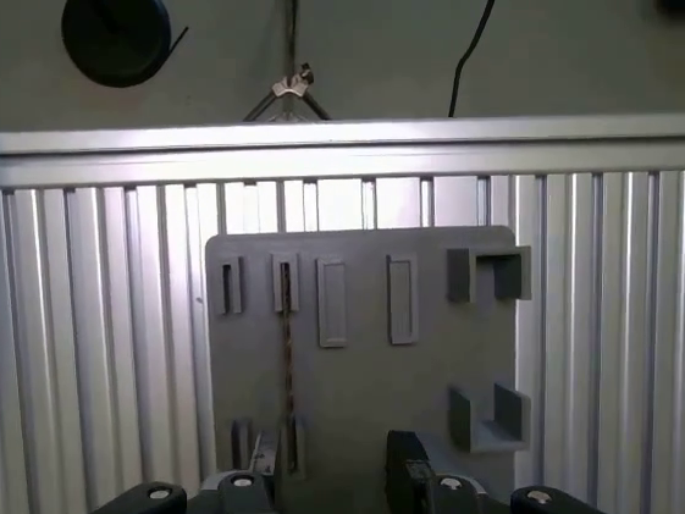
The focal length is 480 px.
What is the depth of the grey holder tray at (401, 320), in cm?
32.7
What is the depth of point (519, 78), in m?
1.120
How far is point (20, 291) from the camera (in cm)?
32.0
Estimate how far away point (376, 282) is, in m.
0.319
